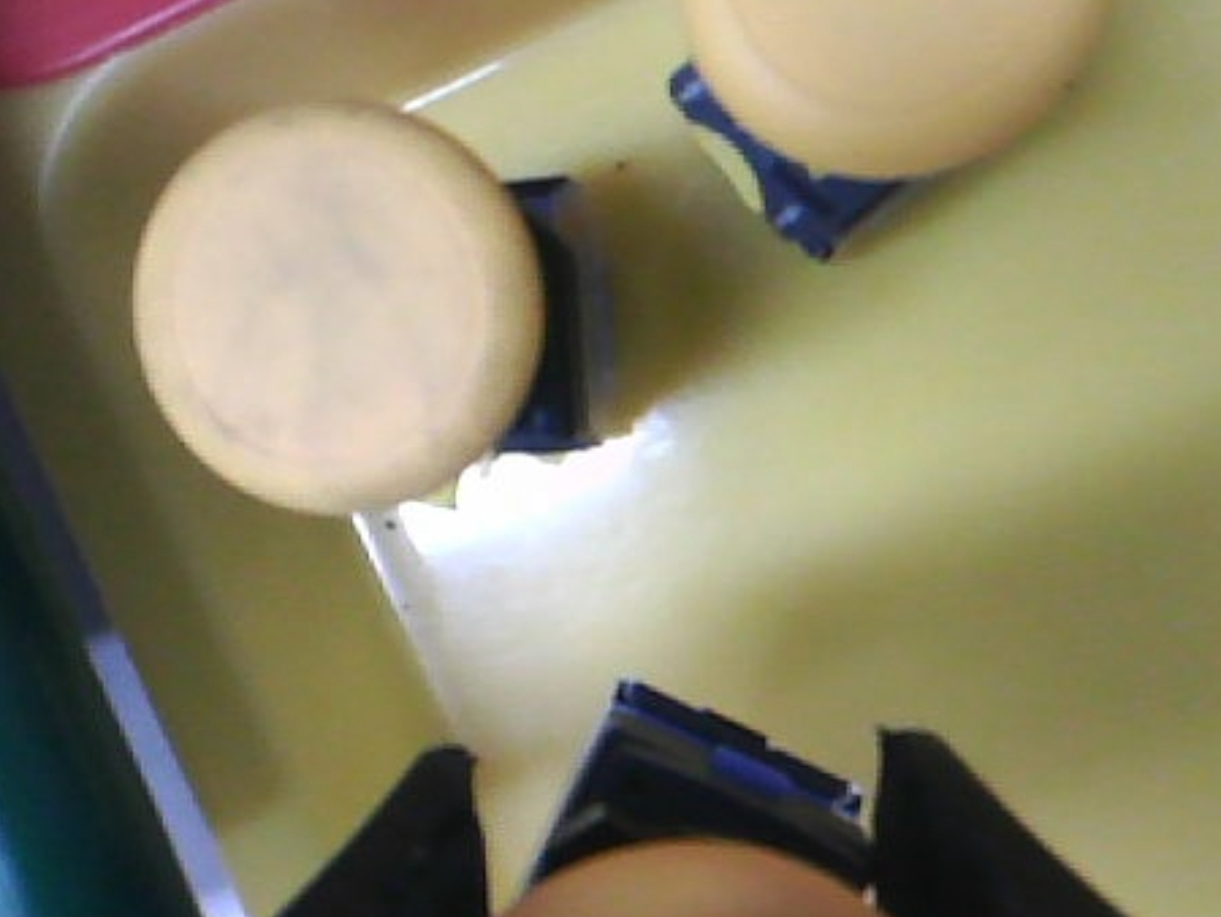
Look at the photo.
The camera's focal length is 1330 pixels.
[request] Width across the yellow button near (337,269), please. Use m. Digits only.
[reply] 0.038
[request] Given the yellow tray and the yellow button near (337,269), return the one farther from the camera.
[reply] yellow tray
